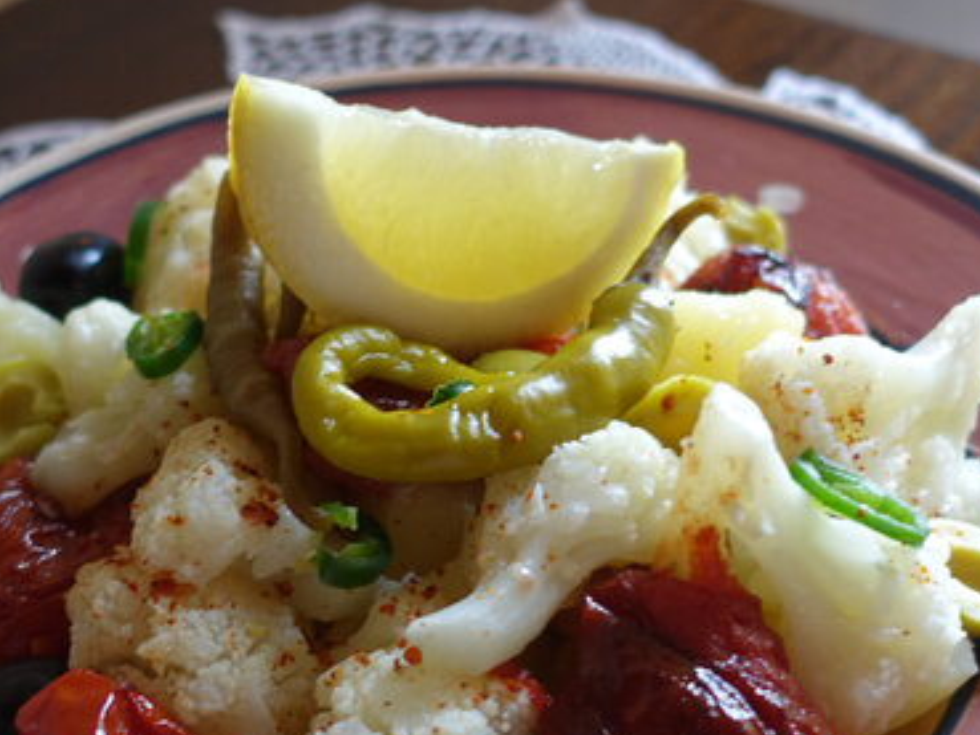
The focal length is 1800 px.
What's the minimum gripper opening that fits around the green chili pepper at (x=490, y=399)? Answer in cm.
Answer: In reality, the green chili pepper at (x=490, y=399) is 1.4 cm wide.
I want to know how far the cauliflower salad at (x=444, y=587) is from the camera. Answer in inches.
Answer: Measured from the camera, the cauliflower salad at (x=444, y=587) is 10.0 in away.
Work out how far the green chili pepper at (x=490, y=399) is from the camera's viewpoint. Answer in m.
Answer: The green chili pepper at (x=490, y=399) lies at roughly 0.248 m from the camera.
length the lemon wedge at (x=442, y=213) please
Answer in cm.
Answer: Measured along its longest side, the lemon wedge at (x=442, y=213) is about 6.1 cm.
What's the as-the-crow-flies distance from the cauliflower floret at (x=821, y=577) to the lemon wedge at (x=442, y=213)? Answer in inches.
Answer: The cauliflower floret at (x=821, y=577) and the lemon wedge at (x=442, y=213) are 3.0 in apart.
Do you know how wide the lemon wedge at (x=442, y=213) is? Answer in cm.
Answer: Edge to edge, the lemon wedge at (x=442, y=213) spans 3.2 cm.
